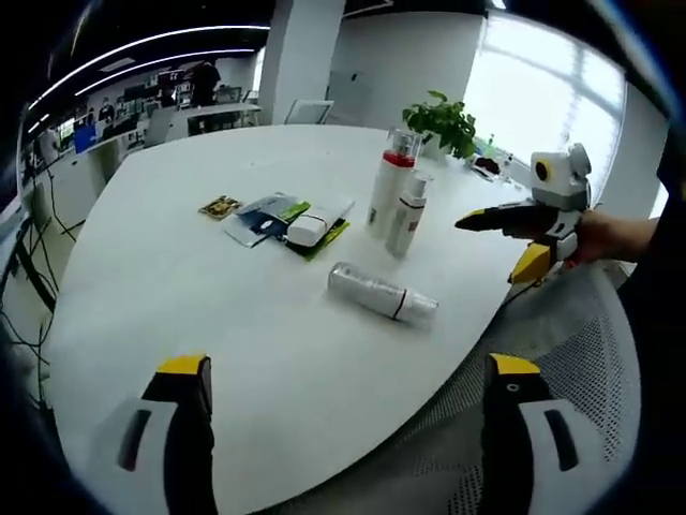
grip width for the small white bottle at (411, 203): 34 millimetres
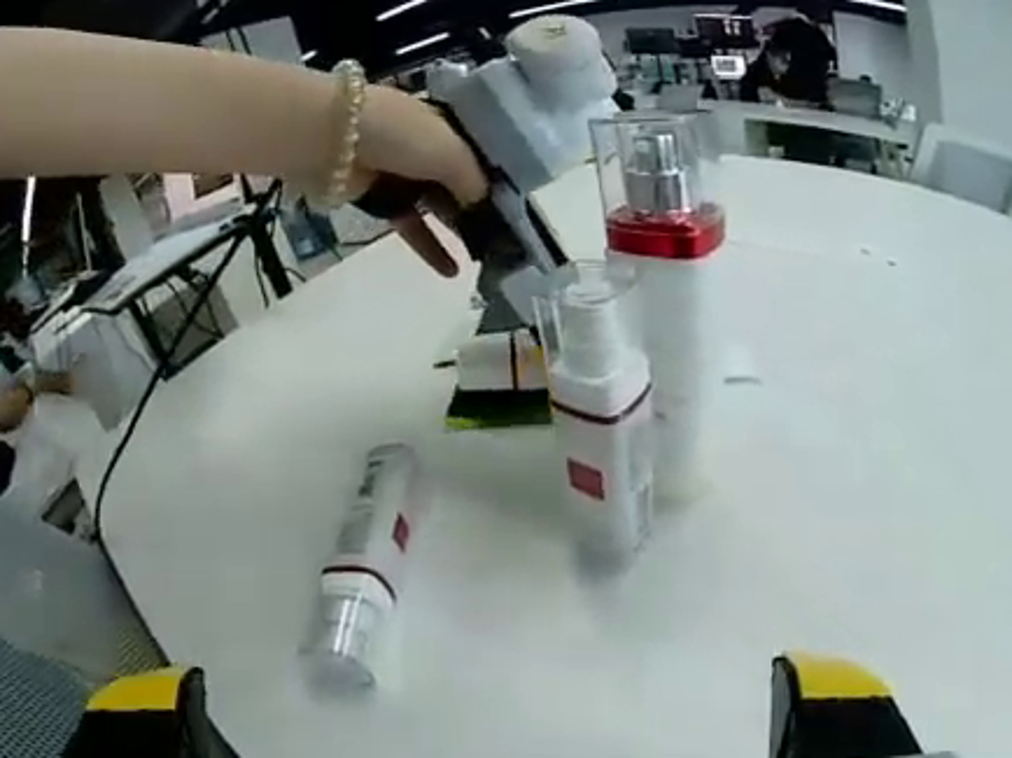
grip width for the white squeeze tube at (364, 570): 32 millimetres
